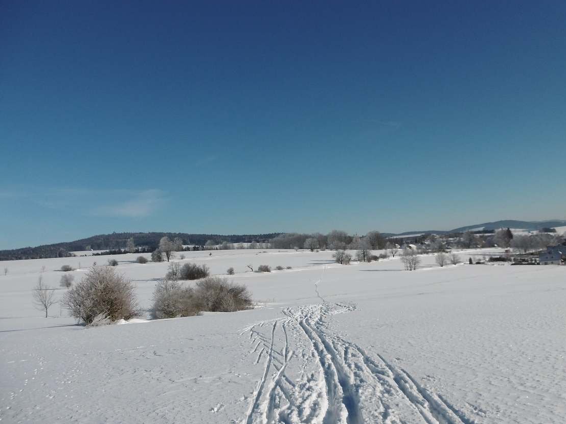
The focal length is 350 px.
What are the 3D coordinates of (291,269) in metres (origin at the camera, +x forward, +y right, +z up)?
(75.28, 1.80, -12.71)

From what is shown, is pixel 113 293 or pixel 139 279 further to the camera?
pixel 139 279

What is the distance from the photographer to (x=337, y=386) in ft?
23.7

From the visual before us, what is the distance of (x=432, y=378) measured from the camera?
753 cm

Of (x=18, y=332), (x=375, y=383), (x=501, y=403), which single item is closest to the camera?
(x=501, y=403)

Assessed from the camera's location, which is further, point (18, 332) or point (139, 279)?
point (139, 279)

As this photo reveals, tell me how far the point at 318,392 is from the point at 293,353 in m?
3.68

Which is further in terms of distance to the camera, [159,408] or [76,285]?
[76,285]

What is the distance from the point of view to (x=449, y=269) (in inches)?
2637

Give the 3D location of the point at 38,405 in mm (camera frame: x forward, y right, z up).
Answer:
(6817, -4792, -3825)

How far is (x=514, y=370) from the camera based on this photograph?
7.87 meters

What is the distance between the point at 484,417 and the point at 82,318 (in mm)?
22032

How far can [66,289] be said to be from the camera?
164 feet

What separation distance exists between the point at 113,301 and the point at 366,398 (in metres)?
19.0

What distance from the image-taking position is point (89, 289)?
20803 mm

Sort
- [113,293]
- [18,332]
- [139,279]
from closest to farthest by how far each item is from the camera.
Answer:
[18,332], [113,293], [139,279]

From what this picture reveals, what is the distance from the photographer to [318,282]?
50.1 m

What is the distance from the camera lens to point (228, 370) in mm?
8835

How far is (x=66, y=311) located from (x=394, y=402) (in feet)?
114

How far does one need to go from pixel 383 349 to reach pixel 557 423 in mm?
5400

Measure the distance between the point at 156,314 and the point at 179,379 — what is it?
17.7 meters

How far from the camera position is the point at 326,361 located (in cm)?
934

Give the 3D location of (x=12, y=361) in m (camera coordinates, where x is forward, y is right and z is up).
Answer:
(10.71, -8.29, -4.63)
